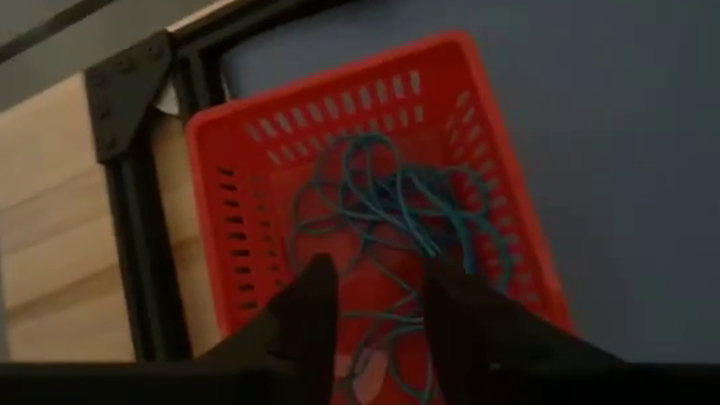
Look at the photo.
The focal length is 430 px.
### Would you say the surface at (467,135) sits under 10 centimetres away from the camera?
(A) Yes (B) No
(B)

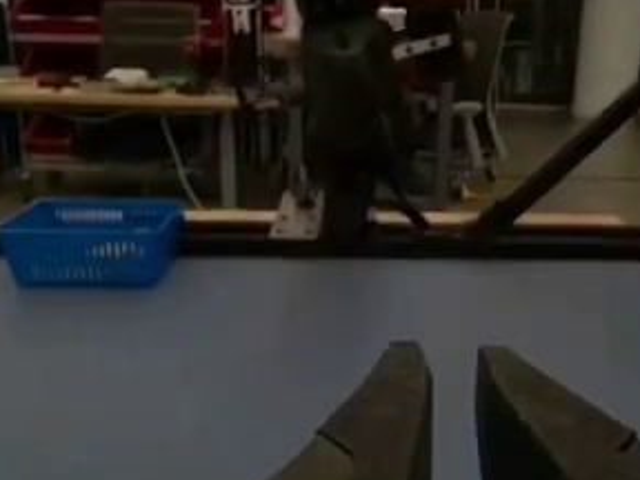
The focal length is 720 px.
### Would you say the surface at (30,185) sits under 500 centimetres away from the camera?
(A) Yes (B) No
(A)

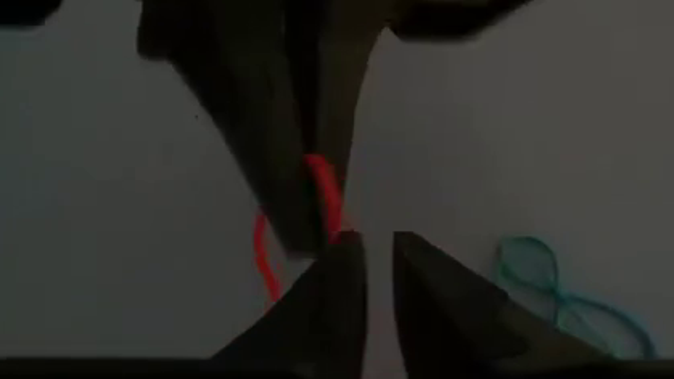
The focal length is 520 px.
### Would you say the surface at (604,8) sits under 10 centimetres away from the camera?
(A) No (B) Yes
(A)

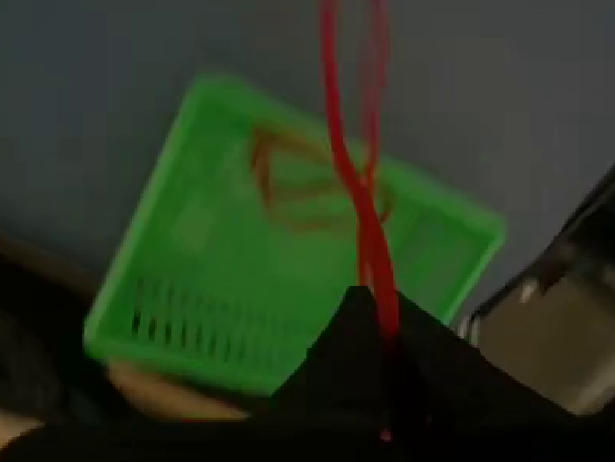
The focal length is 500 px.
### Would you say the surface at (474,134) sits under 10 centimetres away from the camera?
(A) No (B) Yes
(A)

